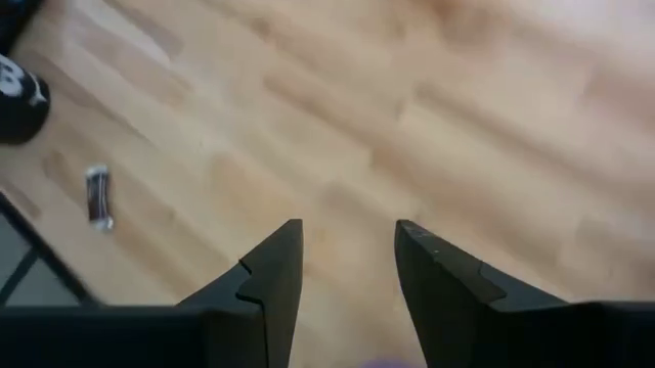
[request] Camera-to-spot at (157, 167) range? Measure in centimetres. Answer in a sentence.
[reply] It's about 40 cm away.
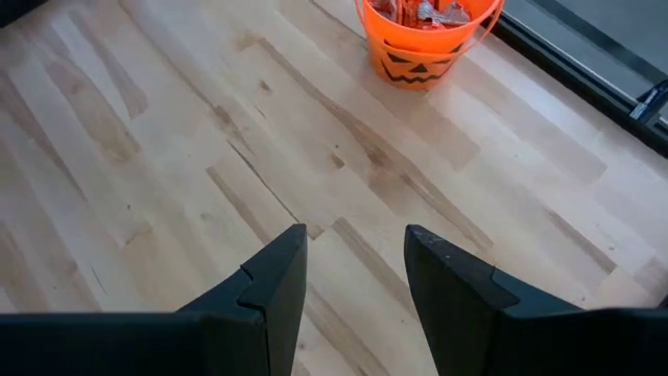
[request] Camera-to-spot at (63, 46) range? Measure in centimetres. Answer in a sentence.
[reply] It's about 50 cm away.
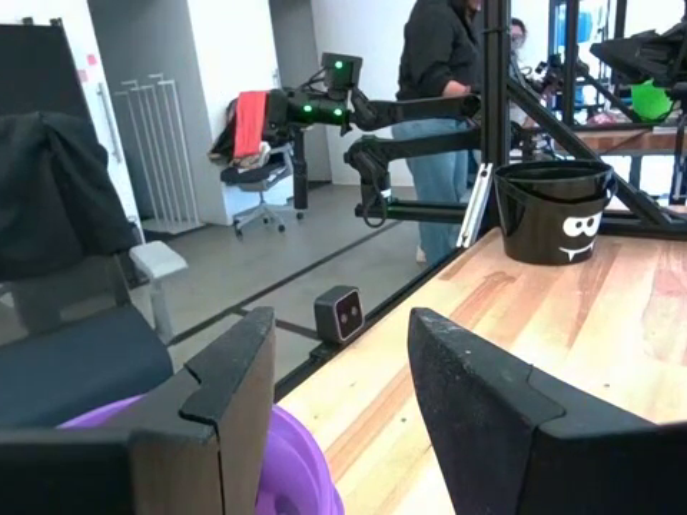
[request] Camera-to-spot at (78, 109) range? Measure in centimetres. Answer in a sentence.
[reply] It's about 313 cm away.
